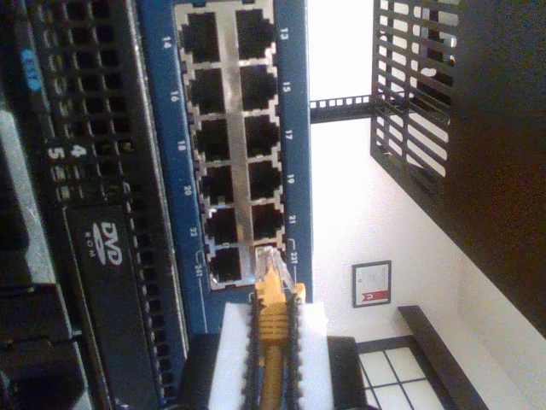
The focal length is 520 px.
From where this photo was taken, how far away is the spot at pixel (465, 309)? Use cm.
464 cm
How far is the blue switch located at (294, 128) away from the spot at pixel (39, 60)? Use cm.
7 cm
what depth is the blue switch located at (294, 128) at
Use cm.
15 cm
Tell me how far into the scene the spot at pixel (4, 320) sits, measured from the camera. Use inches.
6 in
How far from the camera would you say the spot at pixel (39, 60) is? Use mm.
121 mm
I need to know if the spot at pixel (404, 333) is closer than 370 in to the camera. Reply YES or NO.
YES
